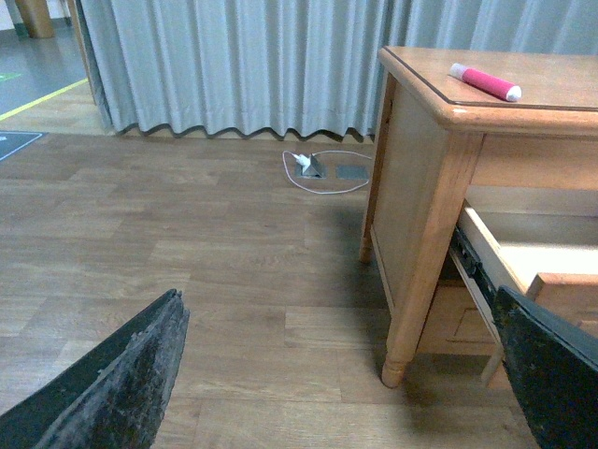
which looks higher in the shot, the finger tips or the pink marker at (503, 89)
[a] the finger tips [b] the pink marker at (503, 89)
b
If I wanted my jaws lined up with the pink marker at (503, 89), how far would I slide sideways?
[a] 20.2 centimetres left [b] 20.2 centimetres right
b
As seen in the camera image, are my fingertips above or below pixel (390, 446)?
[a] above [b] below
a
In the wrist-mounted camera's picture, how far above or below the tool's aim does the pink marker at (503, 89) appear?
0.5 centimetres up.
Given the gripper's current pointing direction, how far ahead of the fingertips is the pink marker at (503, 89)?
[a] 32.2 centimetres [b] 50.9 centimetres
a
